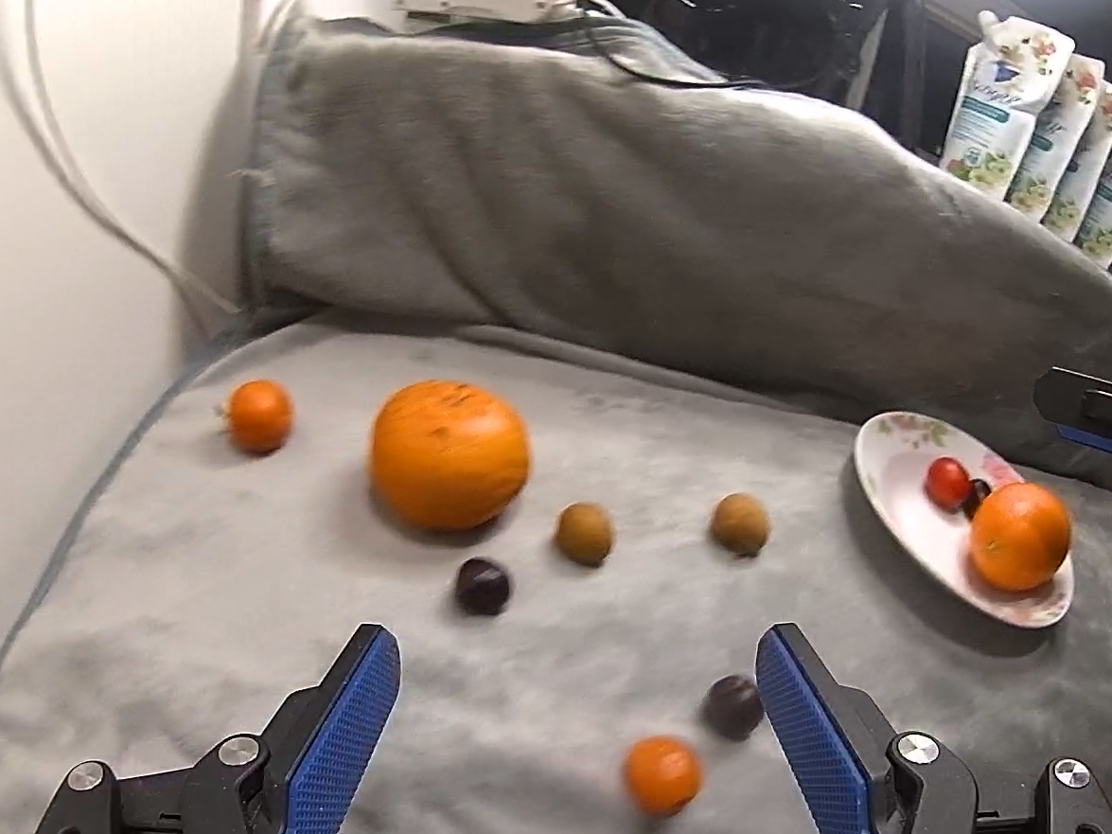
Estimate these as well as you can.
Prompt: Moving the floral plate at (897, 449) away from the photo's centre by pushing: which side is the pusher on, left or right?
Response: left

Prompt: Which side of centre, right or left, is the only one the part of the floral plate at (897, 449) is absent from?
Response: left

